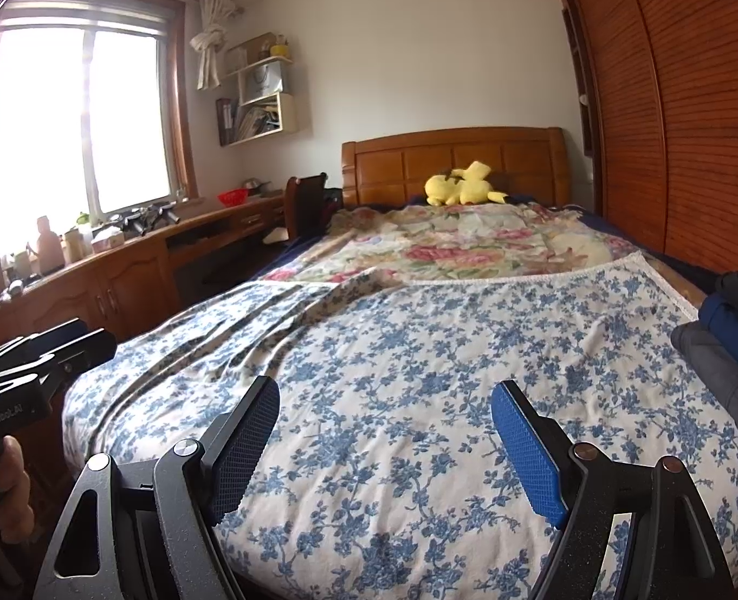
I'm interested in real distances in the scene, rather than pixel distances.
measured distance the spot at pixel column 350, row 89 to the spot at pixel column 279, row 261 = 4.8 feet
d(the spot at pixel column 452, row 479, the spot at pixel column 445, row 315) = 1.5 feet
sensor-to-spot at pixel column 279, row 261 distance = 4.5 feet
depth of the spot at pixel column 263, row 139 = 7.5 feet
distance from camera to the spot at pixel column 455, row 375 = 1.7 feet
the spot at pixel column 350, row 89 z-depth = 6.5 feet
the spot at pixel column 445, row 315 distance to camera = 2.4 feet
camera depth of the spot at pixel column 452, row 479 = 1.0 feet
